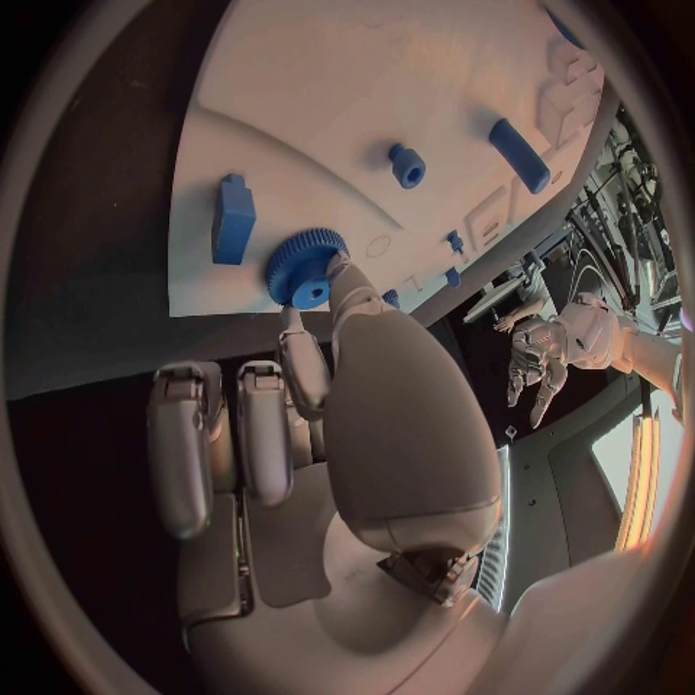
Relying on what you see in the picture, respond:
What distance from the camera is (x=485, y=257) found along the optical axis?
300mm

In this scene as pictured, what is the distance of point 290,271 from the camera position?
11.3 centimetres

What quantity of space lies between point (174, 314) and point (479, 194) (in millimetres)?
268

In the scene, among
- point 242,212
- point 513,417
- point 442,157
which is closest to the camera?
point 242,212

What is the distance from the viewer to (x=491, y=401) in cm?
192.5

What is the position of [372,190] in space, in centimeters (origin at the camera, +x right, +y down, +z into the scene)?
(1.6, -6.4, 8.6)

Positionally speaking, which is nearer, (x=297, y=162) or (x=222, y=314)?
(x=297, y=162)

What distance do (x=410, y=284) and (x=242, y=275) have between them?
0.718 ft

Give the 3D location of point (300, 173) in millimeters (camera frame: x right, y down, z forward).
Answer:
(-19, -64, 74)

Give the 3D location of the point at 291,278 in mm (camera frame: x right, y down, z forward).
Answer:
(-31, -35, 117)

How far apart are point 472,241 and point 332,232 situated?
0.20 m

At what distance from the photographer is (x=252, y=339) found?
0.681 ft

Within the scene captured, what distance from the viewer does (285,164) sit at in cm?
6.8

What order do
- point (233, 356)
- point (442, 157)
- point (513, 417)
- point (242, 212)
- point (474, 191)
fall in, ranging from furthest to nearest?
point (513, 417)
point (233, 356)
point (474, 191)
point (442, 157)
point (242, 212)

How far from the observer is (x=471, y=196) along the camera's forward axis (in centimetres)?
13.1

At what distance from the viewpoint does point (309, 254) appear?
10.9 cm

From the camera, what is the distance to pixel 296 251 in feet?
0.34

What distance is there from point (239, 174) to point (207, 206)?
0.062 ft

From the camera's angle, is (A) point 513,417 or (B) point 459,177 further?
(A) point 513,417

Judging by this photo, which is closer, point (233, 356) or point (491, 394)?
point (233, 356)

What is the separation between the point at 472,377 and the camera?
81.22 inches

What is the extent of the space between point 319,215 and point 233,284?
6.8 centimetres
